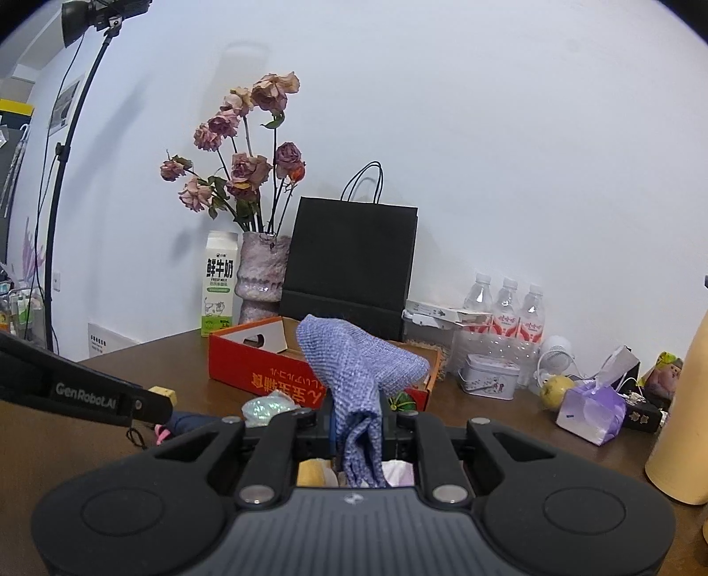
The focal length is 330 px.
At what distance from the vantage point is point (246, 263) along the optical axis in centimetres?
67.9

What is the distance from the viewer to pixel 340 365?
131 millimetres

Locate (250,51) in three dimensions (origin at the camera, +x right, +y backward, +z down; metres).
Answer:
(-0.328, -0.734, -0.839)

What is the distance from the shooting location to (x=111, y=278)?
3.199ft

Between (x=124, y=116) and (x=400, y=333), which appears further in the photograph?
(x=124, y=116)

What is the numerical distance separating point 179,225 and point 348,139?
55.7 cm

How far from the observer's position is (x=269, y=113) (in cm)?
74.5

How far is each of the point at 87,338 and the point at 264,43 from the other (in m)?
1.31

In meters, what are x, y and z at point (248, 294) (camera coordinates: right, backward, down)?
(-0.229, -0.683, -0.054)

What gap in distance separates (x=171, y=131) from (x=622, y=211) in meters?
1.33

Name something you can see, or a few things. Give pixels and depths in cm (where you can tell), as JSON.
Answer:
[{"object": "tissue pack", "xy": [590, 409], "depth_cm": 41.5}, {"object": "lamp stand", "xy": [62, 177]}, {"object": "purple woven cloth bag", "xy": [359, 363], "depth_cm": 13.2}]

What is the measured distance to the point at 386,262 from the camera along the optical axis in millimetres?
616

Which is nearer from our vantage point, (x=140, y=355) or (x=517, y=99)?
(x=140, y=355)

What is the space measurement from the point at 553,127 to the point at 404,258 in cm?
52.1

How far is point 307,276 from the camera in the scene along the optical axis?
2.178ft

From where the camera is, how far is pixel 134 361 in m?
0.47

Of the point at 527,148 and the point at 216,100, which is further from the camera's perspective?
the point at 216,100

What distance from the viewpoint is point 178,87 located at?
0.81m
